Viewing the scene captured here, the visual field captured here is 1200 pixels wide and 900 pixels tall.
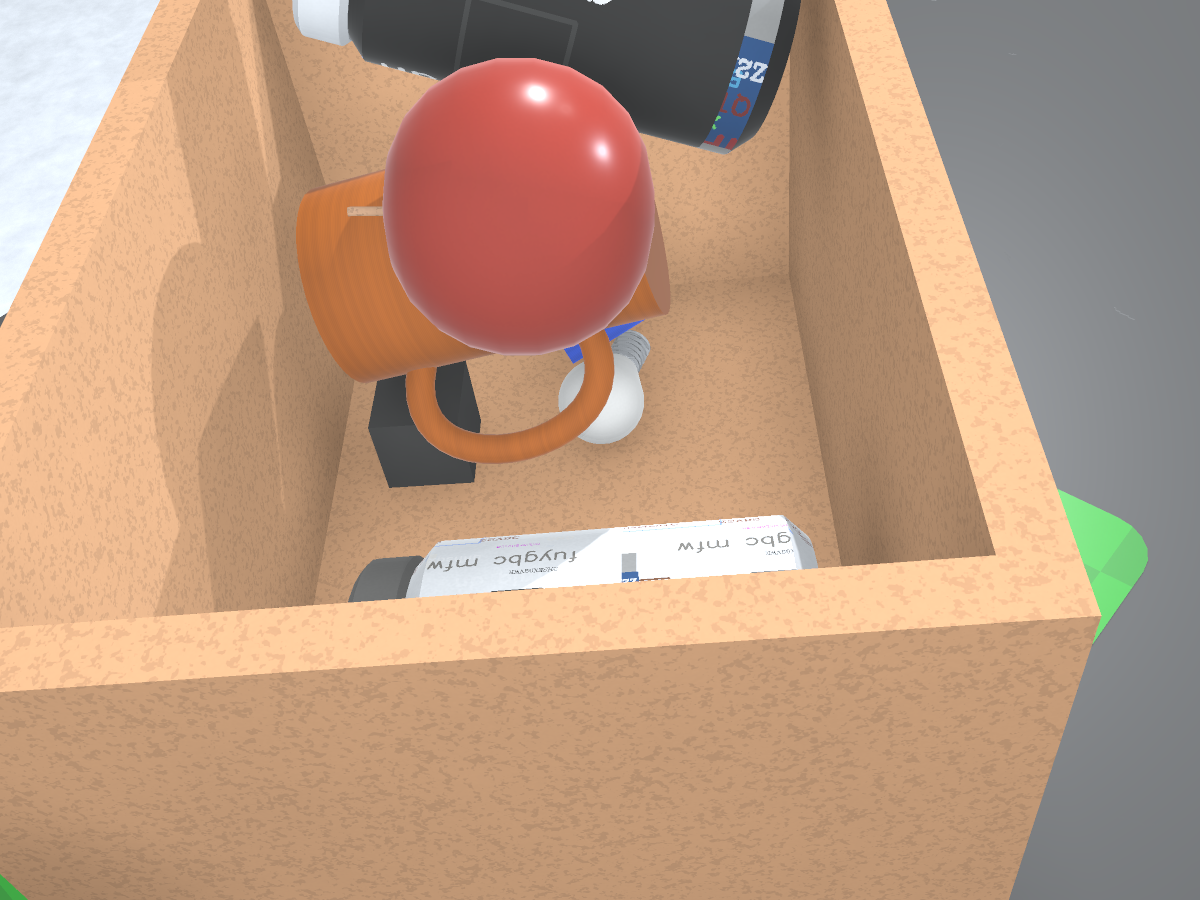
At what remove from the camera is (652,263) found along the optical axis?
15.33 inches

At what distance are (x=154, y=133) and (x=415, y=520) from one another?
166 millimetres

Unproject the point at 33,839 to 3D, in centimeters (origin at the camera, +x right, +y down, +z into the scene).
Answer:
(-10.6, 7.3, 23.1)

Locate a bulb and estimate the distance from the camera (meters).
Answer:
(623, 392), 0.427 meters

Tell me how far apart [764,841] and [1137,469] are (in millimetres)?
245

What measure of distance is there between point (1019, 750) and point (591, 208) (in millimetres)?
157

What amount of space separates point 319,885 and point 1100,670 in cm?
23.8

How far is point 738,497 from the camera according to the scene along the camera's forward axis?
42.2cm

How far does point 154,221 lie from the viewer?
1.013 feet

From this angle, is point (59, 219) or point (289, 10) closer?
point (59, 219)

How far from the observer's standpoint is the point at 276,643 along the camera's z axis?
0.194m

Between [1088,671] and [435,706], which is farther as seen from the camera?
[1088,671]

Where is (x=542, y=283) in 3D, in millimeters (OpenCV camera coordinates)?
(-14, -40, 298)

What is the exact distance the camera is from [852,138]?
0.989 ft

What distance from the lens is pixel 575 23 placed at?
32.5cm

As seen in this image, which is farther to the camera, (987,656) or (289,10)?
(289,10)

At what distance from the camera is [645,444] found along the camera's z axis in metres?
0.444

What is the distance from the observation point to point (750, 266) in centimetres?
49.7
